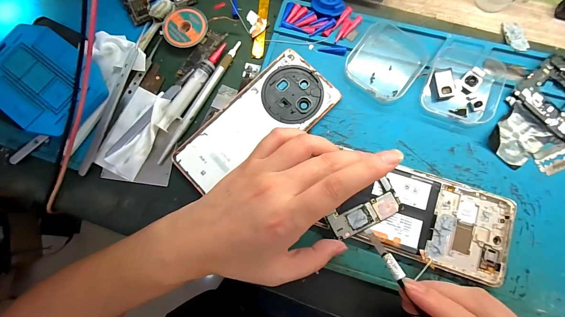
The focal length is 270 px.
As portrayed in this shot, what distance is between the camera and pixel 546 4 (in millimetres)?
272

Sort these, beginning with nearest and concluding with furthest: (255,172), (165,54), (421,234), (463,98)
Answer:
(255,172) < (421,234) < (463,98) < (165,54)

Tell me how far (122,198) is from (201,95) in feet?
0.409

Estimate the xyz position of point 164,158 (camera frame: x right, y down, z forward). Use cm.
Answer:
(-11.3, 0.0, 25.7)

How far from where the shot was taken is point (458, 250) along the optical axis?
8.96 inches

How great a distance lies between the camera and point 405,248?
22.5cm

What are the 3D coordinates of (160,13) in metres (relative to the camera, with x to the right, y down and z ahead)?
(-0.123, -0.146, 0.269)

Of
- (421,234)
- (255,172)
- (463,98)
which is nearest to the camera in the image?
(255,172)

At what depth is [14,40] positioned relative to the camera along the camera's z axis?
25.8cm

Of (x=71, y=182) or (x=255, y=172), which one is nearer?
(x=255, y=172)

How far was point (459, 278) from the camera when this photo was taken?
0.735 ft

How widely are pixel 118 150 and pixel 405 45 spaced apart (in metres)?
0.296

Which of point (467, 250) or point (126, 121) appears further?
point (126, 121)

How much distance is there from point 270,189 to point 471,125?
199 mm

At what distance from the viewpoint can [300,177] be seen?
7.56 inches

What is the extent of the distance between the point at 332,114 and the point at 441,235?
5.59 inches

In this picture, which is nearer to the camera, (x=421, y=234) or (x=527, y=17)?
(x=421, y=234)

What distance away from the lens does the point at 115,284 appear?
0.205 meters

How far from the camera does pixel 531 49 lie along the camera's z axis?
25.6 centimetres

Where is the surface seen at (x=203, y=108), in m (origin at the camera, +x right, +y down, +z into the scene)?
(-0.079, -0.050, 0.266)

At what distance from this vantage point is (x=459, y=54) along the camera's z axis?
256mm

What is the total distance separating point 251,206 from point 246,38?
183 millimetres

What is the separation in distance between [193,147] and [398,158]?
0.180m
